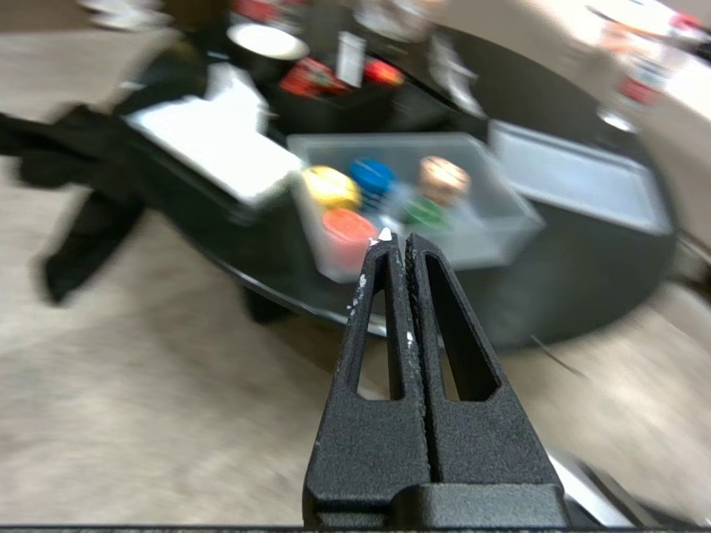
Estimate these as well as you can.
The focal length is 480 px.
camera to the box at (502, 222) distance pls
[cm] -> 55.9 cm
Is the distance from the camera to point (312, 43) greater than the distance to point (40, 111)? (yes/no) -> no
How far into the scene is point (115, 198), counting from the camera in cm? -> 108.9 cm
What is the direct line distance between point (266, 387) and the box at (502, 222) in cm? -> 54.4 cm
